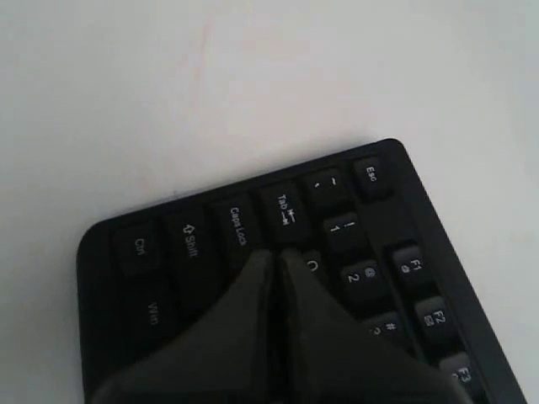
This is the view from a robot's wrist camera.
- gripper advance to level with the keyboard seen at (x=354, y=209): 5 centimetres
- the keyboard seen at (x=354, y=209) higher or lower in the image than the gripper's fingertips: higher
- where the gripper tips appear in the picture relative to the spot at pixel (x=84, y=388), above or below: above
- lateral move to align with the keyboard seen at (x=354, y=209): 3 centimetres to the right
